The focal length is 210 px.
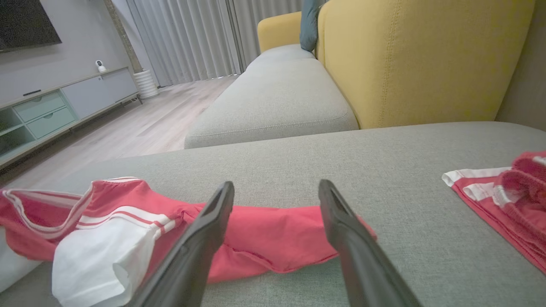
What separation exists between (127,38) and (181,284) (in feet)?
12.973

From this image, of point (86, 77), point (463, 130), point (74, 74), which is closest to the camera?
point (463, 130)

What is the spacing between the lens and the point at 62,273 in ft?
0.665

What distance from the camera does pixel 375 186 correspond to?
27.1 centimetres

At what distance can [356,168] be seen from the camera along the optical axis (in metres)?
0.308

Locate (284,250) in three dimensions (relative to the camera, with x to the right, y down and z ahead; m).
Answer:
(0.010, 0.072, 0.188)

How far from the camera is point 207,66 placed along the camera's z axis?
359.9 cm

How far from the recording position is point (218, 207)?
91mm

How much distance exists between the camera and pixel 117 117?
251.4 cm

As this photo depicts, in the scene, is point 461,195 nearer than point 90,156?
Yes

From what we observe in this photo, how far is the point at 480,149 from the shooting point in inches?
12.07

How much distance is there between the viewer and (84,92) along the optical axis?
209.0cm

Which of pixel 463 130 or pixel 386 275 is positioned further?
pixel 463 130

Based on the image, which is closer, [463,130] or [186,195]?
[186,195]

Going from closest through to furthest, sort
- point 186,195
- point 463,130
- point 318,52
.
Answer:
point 186,195
point 463,130
point 318,52

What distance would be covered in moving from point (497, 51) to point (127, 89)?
11.002ft

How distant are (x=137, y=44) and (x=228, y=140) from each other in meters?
3.793

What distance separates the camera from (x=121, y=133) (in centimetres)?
195.8

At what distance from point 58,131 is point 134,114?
76.9cm

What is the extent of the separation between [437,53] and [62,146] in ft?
9.422

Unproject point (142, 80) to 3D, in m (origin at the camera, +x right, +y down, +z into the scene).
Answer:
(-1.904, -1.314, 3.006)

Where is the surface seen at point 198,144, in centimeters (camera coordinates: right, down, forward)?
(-23.5, -8.3, 66.3)

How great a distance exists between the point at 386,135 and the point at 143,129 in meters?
2.124
